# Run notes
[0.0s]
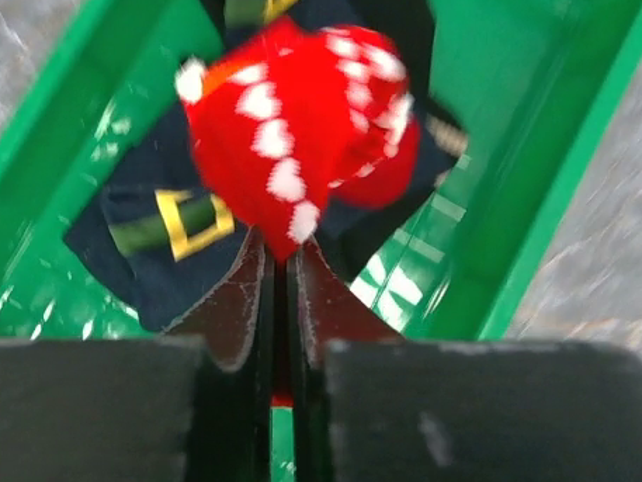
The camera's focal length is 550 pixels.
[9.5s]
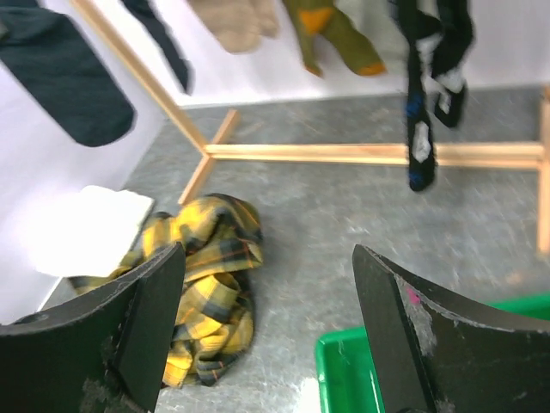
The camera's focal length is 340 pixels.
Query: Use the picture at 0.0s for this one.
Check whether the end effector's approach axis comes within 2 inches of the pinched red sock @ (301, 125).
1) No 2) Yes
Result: 2) Yes
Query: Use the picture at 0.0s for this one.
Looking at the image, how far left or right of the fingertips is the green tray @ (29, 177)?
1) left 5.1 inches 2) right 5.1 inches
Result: 1) left 5.1 inches
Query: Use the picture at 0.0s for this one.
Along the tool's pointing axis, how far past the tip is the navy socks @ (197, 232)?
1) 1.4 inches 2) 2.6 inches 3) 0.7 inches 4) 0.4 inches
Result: 2) 2.6 inches
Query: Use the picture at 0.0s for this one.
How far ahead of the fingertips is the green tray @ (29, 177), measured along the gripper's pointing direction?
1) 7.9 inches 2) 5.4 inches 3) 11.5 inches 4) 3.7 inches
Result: 4) 3.7 inches
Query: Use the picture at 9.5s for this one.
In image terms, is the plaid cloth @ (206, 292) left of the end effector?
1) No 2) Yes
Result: 2) Yes
